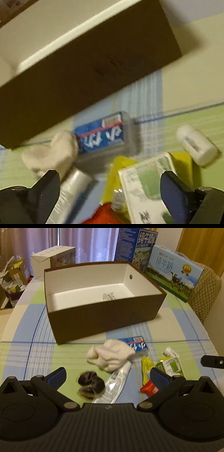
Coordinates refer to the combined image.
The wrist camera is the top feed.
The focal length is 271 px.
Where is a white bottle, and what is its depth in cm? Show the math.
Position in the image: (195, 144)
Edges: (187, 153), (205, 136)
Size in the image = √((205 - 187)² + (153 - 136)²) = 25 px
Actual size ≈ 2.6 cm
Distance = focal length × actual size / size in the image = 271 × 2.6 / 25 = 28.2 cm
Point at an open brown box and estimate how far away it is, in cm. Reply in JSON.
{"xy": [92, 64], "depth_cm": 36.3}
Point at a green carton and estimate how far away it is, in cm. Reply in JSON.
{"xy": [147, 205], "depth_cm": 24.1}
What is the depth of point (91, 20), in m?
0.566
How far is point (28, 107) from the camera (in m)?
0.395
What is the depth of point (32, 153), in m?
0.341
